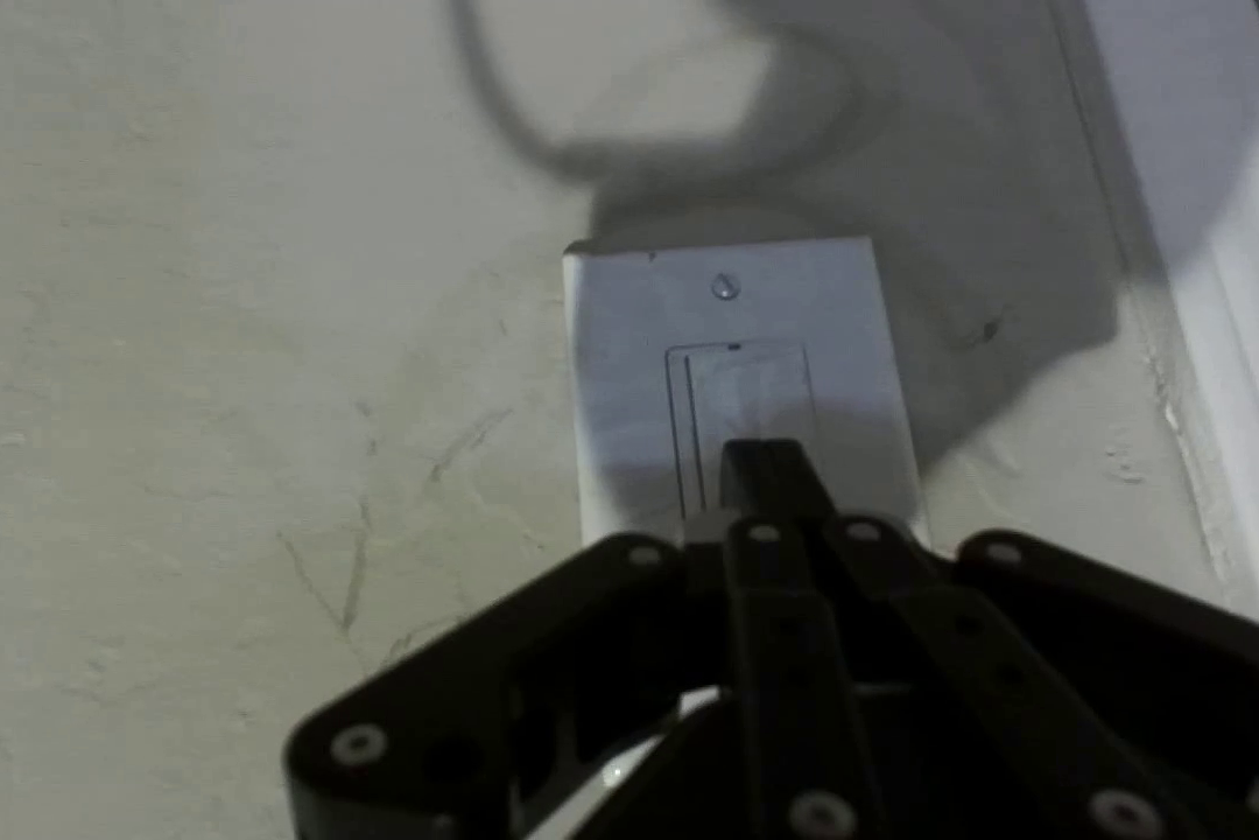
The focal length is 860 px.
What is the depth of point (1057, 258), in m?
0.224
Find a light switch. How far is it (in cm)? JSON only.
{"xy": [728, 380], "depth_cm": 20.5}
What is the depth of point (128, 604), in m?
0.189
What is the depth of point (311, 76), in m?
0.230
